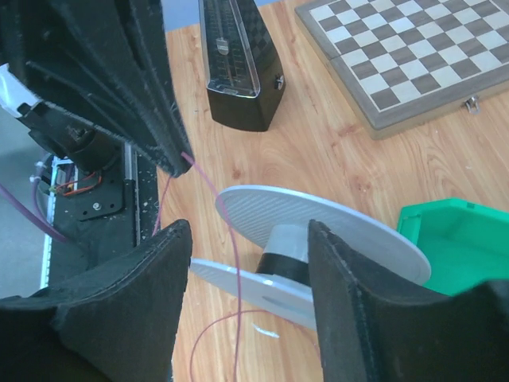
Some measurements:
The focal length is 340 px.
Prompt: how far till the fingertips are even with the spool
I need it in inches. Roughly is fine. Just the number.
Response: 3

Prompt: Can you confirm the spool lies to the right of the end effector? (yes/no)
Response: Yes

